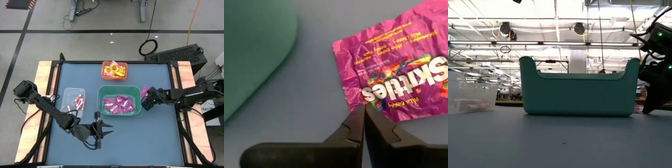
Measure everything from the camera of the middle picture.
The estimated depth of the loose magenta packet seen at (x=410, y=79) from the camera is 3.9in.
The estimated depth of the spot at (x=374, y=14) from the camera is 4.6in.
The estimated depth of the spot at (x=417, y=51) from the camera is 3.9in.
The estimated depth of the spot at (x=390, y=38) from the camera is 4.3in.
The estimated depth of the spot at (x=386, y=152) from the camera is 2.4in.
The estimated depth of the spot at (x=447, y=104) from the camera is 3.4in.
